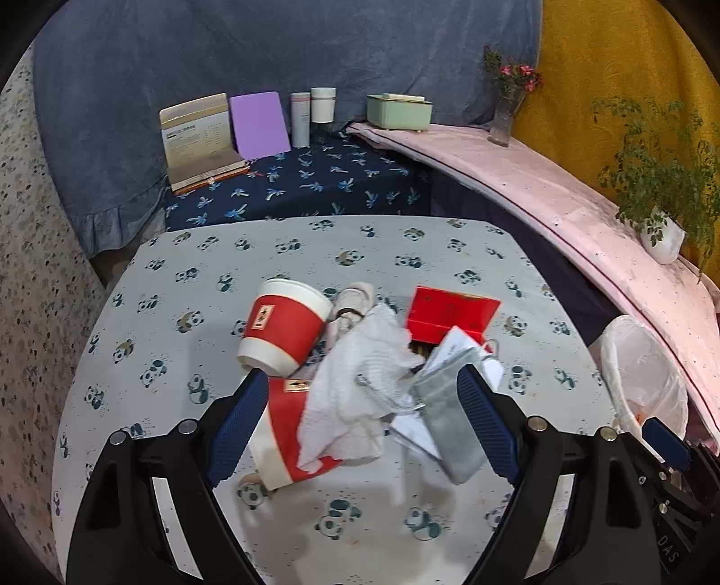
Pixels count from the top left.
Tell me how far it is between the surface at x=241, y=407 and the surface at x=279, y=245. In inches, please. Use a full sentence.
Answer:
The distance of the surface at x=241, y=407 from the surface at x=279, y=245 is about 12.7 inches.
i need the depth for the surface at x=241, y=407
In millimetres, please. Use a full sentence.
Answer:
The surface at x=241, y=407 appears at a camera distance of 83 millimetres.
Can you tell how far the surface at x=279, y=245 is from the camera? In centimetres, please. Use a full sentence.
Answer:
Relative to the camera, the surface at x=279, y=245 sits at a depth of 37.9 centimetres.
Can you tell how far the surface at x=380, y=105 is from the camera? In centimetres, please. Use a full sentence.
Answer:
Along the camera's viewing axis, the surface at x=380, y=105 is 72.2 centimetres out.
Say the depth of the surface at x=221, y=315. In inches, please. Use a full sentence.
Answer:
The distance between the lens and the surface at x=221, y=315 is 11.3 inches.
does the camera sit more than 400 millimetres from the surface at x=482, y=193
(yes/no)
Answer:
Yes.
